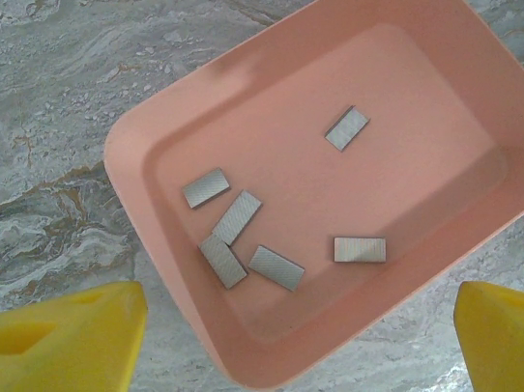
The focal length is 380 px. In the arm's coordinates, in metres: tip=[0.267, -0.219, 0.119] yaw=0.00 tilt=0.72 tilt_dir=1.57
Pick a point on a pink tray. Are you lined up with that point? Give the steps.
Pink tray: at (465, 145)
Spot straight below the gripper: (301, 286)
Gap right in the image ≈ 0.090 m
Gap up in the image ≈ 0.073 m
Image right, in the arm's axes = (cos(yaw), sin(yaw)) = (cos(0.00), sin(0.00)) = (1.000, 0.000)
Image up, in the arm's axes = (-sin(yaw), cos(yaw)) = (0.000, 1.000)
Move = gap right × image right + gap up × image up = 0.090 × (1.000, 0.000) + 0.073 × (0.000, 1.000) = (0.090, 0.073) m
Target = tip + move = (0.267, -0.219) + (0.090, 0.073) = (0.357, -0.146) m
Length of the move = √(0.090² + 0.073²) = 0.116 m
Lined up (within 0.02 m)? 0.116 ≥ 0.02, so no
